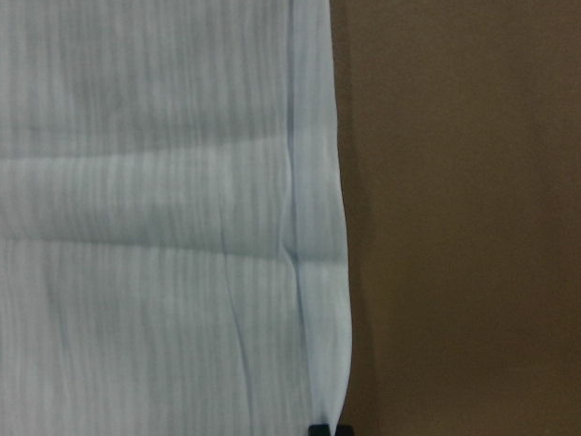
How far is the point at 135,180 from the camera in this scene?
0.486 ft

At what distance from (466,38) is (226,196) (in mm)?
101

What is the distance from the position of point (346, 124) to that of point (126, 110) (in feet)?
0.248

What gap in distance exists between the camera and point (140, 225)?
14.8 cm

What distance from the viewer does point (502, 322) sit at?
0.503ft

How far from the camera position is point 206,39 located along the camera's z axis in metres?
0.149

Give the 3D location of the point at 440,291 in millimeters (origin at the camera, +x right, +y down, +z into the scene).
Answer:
(53, 26, 153)

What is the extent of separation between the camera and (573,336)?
154 mm

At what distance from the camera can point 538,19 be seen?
0.152 m

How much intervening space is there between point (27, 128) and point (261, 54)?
83 mm

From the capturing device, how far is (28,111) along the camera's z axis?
0.481 feet

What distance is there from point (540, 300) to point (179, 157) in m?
0.137

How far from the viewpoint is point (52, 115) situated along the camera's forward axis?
147mm

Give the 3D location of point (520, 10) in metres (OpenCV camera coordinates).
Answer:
(0.082, -0.074, 0.152)

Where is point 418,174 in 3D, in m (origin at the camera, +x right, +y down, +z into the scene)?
(0.045, -0.015, 0.152)

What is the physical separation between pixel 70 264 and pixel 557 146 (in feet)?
0.575

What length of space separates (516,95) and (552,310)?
78 millimetres

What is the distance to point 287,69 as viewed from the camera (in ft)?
0.489
